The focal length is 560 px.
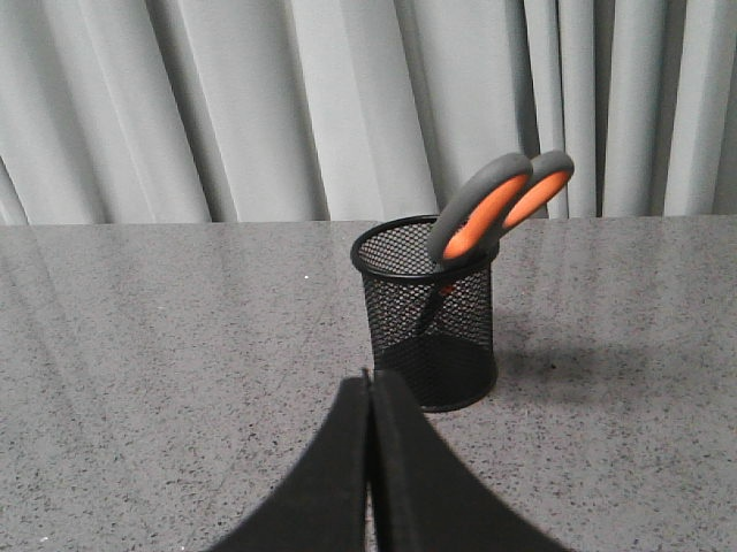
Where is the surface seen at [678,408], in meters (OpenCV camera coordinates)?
(0.173, 0.082, 0.323)

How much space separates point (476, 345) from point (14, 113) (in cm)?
66.5

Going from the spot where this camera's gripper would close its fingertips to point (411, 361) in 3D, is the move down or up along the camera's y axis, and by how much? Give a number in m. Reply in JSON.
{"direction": "down", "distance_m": 0.026}

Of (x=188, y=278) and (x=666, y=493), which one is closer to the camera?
(x=666, y=493)

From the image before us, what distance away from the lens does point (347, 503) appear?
0.229 ft

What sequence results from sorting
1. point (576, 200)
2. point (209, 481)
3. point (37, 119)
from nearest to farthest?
point (209, 481) < point (576, 200) < point (37, 119)

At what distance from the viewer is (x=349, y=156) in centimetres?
62.1

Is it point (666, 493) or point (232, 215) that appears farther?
point (232, 215)

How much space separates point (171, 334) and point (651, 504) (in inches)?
14.07

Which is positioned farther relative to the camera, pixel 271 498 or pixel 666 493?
pixel 666 493

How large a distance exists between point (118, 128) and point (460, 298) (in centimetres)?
56.6

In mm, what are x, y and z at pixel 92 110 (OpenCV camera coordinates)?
(-348, -190, 707)

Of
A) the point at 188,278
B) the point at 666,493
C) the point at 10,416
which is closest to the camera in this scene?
the point at 666,493

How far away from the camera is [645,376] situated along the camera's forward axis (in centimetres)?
35.0

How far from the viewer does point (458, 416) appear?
337 millimetres

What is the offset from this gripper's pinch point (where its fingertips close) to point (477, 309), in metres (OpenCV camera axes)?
(0.059, -0.005, 0.206)

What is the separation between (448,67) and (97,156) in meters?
0.46

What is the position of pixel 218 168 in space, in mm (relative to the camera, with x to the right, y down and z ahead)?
(-189, -117, 690)

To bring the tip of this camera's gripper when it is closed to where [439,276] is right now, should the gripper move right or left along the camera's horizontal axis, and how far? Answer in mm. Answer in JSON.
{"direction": "right", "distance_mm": 34}

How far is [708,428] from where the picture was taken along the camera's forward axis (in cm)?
30.7

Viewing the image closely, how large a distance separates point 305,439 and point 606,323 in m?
0.23

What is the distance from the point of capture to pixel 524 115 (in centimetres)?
58.7

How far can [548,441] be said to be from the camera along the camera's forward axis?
1.023 feet

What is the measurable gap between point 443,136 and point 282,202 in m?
0.20

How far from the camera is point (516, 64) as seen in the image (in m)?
0.56

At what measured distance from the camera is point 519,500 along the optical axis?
0.28 meters

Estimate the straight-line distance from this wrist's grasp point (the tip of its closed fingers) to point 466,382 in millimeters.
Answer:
233
